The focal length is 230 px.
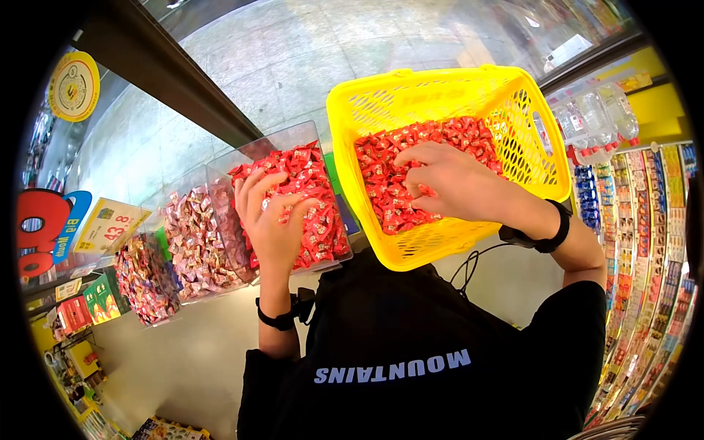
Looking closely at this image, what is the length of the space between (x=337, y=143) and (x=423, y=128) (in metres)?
0.303

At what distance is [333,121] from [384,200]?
24.4 cm

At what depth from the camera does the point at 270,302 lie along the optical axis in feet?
1.028

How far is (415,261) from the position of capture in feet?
1.074

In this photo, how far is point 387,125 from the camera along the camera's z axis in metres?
0.490

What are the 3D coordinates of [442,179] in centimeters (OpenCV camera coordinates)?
(9.0, -5.4, 23.1)

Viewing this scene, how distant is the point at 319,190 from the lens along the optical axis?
463 mm

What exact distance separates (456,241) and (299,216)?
9.51 inches

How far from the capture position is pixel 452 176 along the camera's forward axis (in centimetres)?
22.2

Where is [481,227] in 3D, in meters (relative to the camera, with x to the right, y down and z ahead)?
(0.211, -0.002, 0.352)

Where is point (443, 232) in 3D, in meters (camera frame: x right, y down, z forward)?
(0.152, 0.008, 0.392)

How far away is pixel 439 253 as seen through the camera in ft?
1.063

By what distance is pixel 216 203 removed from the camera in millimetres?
457

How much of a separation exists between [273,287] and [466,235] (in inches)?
12.31

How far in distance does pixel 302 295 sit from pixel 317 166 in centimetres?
27.4

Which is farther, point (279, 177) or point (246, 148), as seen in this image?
point (246, 148)

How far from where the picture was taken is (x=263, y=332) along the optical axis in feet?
1.169

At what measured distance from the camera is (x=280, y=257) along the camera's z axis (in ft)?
0.925

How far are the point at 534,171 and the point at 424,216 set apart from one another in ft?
1.044
